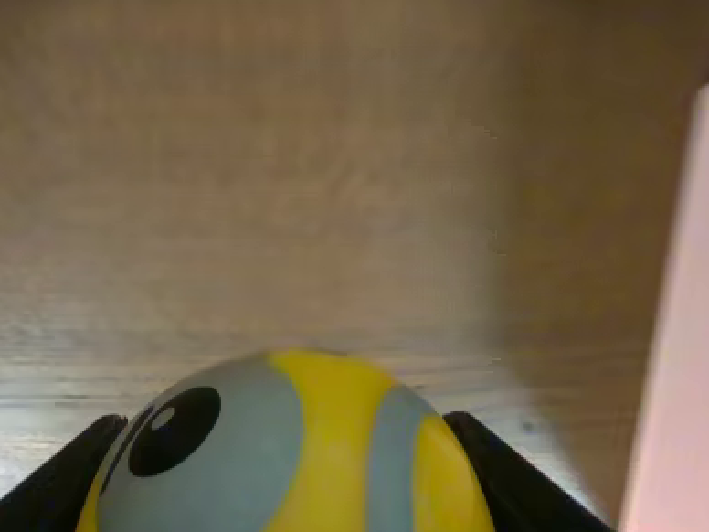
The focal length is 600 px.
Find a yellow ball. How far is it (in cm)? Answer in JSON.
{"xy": [285, 461], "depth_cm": 7.2}
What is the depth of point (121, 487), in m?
0.074
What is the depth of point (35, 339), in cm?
22.4
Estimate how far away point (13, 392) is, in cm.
23.1
